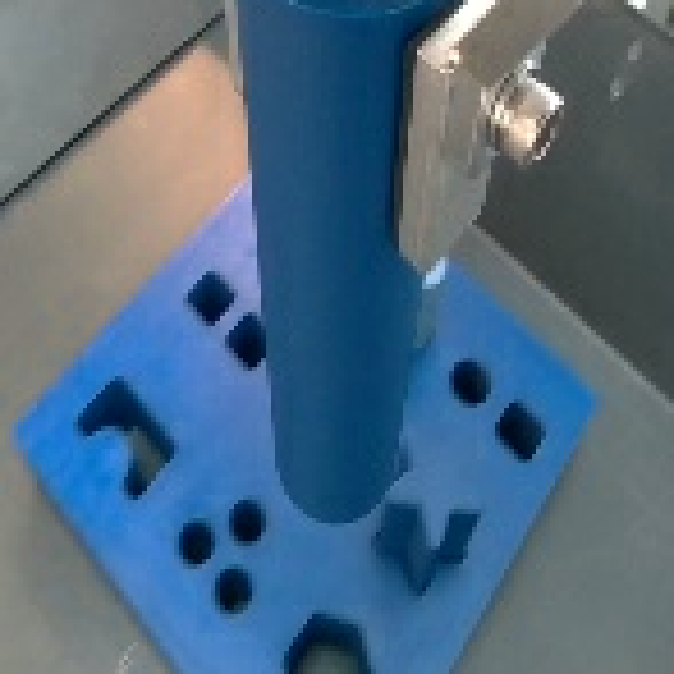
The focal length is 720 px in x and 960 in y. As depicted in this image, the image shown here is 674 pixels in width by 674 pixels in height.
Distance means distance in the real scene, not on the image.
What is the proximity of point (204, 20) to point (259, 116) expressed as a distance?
0.48 meters

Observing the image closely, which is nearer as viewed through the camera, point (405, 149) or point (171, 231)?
point (405, 149)

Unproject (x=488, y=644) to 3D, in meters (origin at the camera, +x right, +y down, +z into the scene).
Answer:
(0.082, 0.125, 0.401)

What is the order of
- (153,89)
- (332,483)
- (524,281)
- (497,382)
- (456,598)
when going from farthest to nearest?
(153,89) > (524,281) > (497,382) > (456,598) > (332,483)

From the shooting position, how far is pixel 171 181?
0.51 meters

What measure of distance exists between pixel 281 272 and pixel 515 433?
29.7 cm

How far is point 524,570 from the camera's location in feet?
1.37

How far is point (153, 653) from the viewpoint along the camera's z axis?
390mm

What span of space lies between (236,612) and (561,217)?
27.2 cm

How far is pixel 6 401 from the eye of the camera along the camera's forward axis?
44.1cm

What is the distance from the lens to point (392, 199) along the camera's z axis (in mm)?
132

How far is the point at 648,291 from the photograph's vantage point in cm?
44.3

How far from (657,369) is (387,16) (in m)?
0.41

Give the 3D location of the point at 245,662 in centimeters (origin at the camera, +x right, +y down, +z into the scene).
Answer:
(-4.3, 11.4, 34.3)

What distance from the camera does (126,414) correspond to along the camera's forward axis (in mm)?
423

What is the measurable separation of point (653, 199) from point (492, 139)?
350mm

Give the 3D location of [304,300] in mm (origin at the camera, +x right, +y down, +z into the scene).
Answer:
(-7, -6, 152)

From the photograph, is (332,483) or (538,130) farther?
(332,483)

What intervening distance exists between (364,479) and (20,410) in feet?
1.02

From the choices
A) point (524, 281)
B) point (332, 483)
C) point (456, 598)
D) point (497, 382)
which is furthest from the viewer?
point (524, 281)

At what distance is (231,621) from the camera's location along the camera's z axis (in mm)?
349

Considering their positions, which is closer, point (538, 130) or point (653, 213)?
point (538, 130)

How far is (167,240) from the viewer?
19.42 inches
